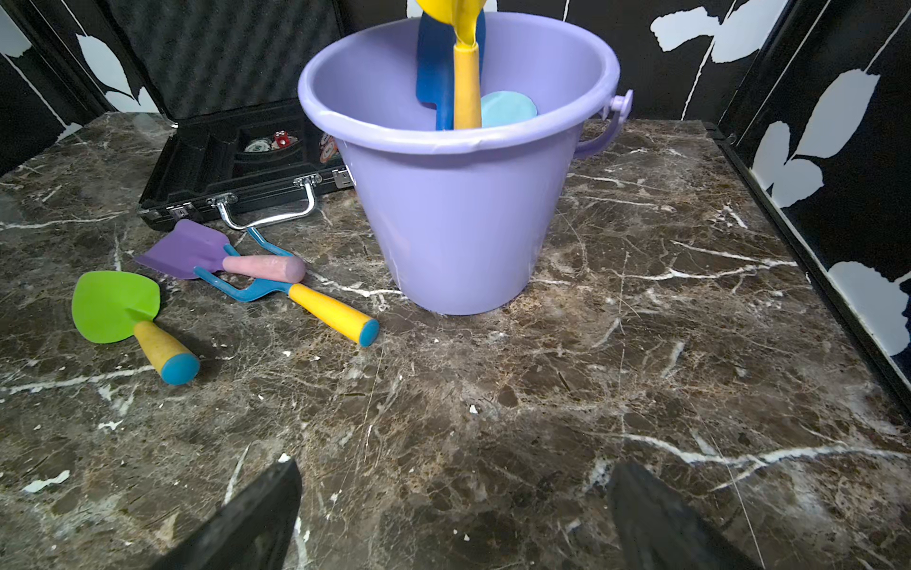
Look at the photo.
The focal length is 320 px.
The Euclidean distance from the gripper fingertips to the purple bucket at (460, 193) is 5.4 in.
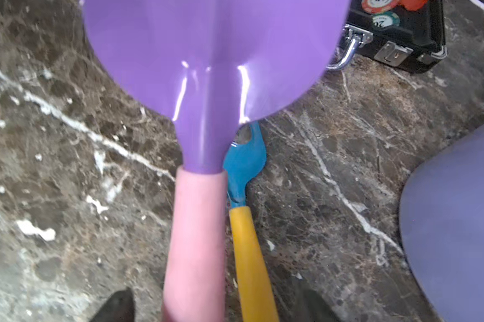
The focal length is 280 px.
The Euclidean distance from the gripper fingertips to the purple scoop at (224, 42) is 3.1 in.
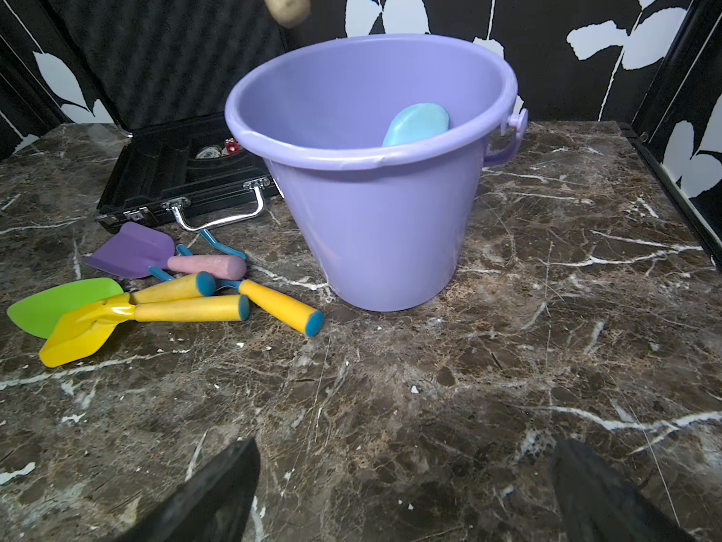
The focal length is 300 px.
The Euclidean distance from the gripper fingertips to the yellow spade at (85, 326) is 14.2 in.
